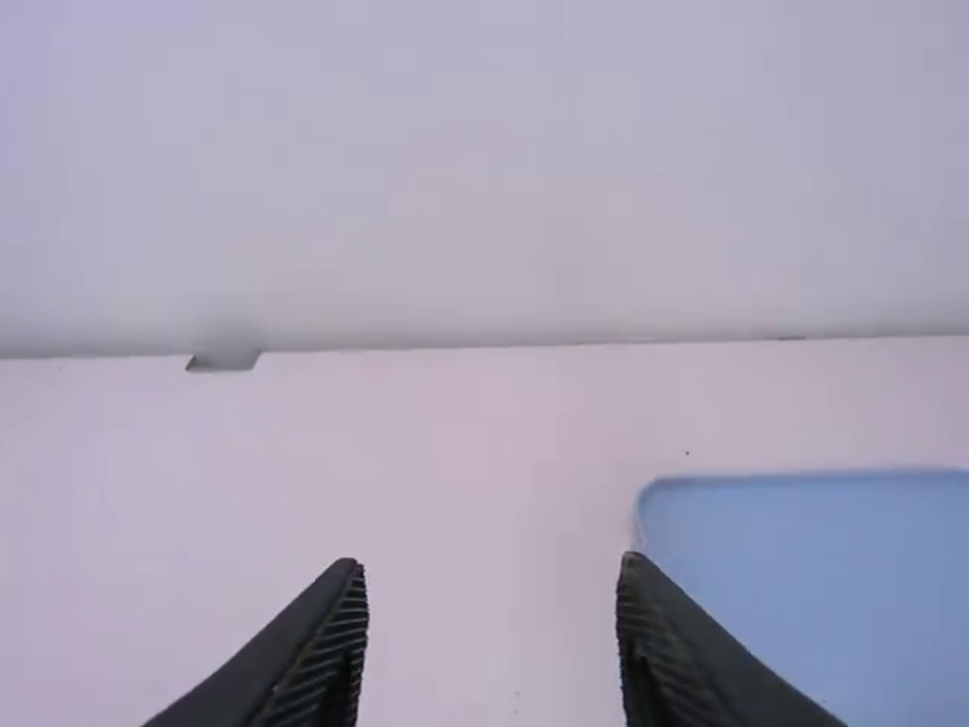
With respect to the fingers, the blue tray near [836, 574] is located on the right.
Depth-wise, along the approach, the blue tray lies in front of the fingers by 200 mm.
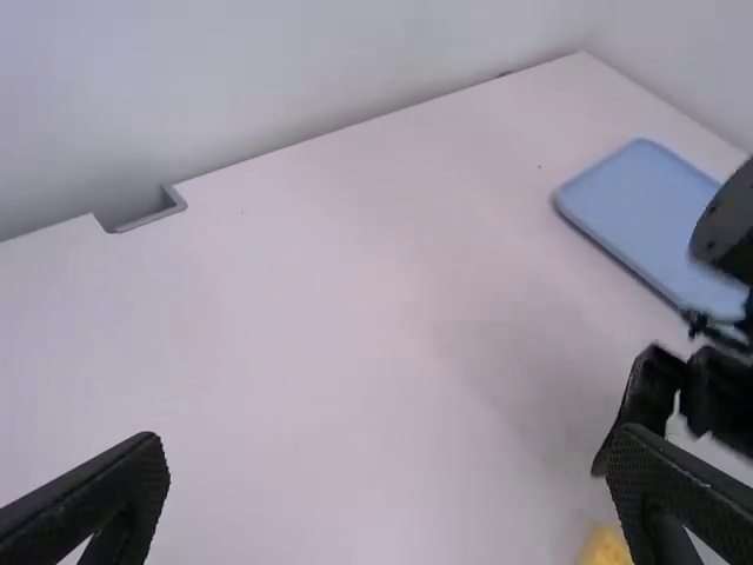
With respect to the fingers, the yellow block is located on the right.
Depth-wise, along the approach, the yellow block lies in front of the fingers by 116 mm.
